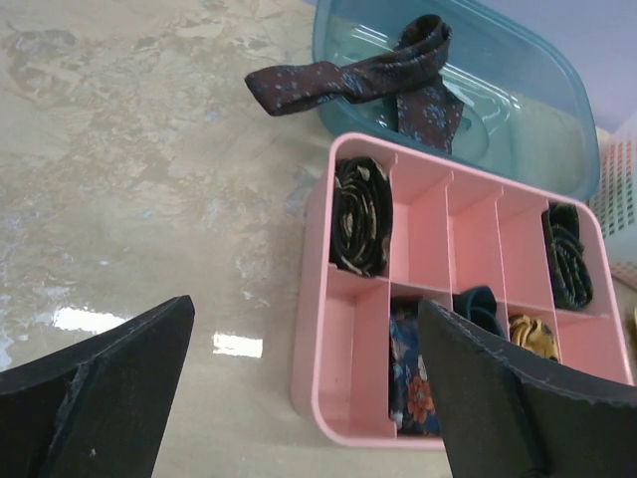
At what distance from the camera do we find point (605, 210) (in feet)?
1.592

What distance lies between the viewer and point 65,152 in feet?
1.042

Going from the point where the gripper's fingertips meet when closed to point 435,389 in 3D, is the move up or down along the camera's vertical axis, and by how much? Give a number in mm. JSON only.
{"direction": "down", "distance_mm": 23}

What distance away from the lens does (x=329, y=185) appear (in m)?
0.297

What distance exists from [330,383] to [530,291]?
216mm

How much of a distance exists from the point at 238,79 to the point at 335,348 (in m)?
0.287

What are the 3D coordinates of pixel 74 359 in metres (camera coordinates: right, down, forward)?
(-0.056, 0.026, 0.085)

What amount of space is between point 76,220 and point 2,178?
61 mm

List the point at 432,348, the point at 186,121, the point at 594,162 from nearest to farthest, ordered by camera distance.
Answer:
the point at 432,348, the point at 186,121, the point at 594,162

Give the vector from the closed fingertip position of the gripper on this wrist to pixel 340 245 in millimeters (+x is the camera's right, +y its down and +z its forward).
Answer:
(20, -22, 144)

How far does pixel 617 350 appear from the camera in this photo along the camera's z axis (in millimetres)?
355

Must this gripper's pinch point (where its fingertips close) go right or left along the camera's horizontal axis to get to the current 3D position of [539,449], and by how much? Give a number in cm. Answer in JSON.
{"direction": "right", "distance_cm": 4.5}

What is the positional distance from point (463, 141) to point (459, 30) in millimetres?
140

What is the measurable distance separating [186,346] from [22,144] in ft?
0.914

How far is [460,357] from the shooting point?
0.104 m

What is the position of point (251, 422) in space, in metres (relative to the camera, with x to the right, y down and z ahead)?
(-0.057, 0.141, 0.301)

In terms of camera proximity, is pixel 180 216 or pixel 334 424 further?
pixel 180 216

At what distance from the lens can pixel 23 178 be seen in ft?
0.984

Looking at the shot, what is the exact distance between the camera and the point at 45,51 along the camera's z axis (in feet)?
1.112

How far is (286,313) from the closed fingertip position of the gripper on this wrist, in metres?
0.197

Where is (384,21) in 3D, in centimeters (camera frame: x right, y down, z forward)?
(7.3, -27.1, 47.3)

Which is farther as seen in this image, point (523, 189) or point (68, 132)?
point (523, 189)

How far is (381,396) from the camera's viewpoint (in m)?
0.279

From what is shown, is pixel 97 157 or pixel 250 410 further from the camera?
pixel 97 157

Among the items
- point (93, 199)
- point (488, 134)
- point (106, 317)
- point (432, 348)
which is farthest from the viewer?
point (488, 134)

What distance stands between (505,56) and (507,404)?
0.548 m

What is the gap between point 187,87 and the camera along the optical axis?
378mm
